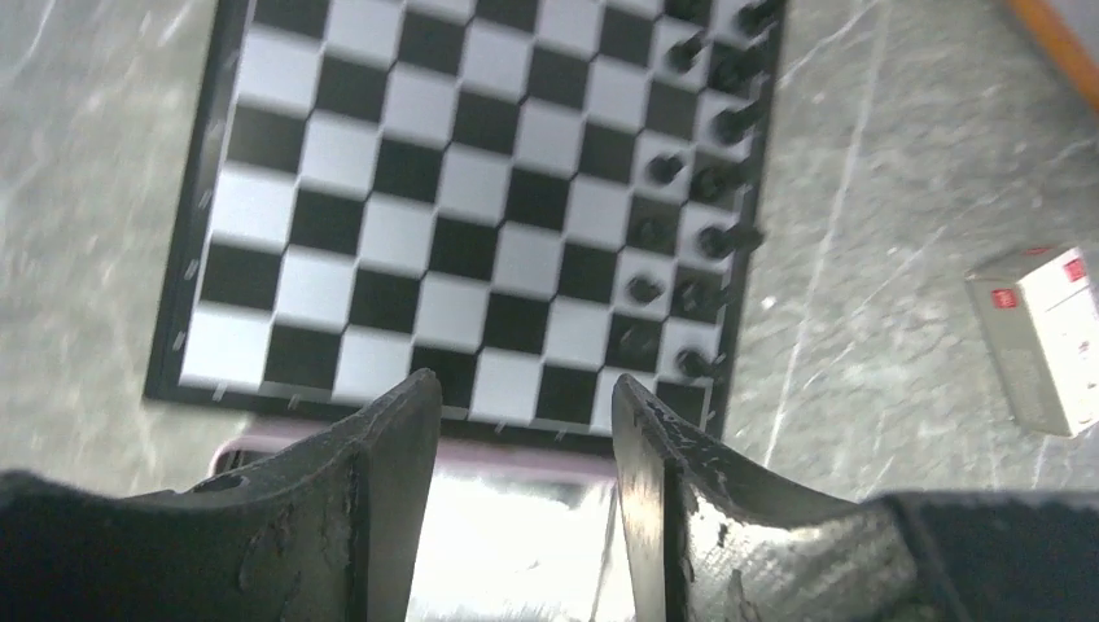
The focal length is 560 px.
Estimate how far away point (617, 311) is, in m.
0.293
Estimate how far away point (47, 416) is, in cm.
24.6
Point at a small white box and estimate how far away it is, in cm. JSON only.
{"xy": [1028, 288], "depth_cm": 34.2}
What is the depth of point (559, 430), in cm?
28.7
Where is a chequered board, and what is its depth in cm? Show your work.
Location: (429, 201)
Edges: (217, 175), (730, 224)
Span in the image = sqrt((730 - 217)^2 + (224 - 175)^2) = 515 px
Real span ≈ 25.5 cm
Depth = focal length * real span / span in the image = 560 * 25.5 / 515 = 27.7 cm
